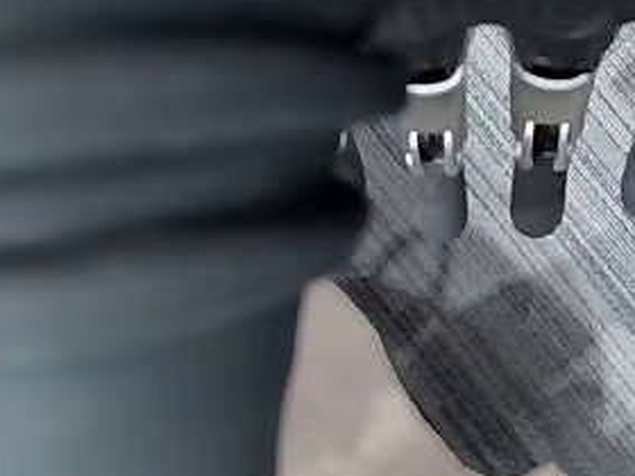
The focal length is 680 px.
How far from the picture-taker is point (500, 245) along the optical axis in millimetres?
576

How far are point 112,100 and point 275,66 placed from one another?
12 millimetres

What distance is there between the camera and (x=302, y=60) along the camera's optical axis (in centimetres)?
5.6

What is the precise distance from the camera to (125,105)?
0.051 m

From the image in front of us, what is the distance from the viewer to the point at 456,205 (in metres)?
0.180

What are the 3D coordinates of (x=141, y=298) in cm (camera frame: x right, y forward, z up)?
(-1.3, 5.4, -0.5)

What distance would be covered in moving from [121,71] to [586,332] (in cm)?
55.9

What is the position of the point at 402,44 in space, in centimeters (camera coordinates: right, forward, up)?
(0.8, 6.6, 1.8)

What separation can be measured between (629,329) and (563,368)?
64 mm

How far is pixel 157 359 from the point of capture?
56 mm

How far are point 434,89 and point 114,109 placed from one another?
0.096 metres

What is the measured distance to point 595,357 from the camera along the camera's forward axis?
545 millimetres

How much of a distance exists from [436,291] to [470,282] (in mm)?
32

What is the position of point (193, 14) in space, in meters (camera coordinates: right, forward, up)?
(-0.008, 0.051, 0.015)

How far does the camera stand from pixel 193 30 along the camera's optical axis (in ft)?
0.168

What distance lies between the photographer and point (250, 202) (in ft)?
0.188

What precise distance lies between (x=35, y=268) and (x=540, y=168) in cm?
13.8

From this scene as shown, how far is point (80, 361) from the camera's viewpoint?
5.5 centimetres
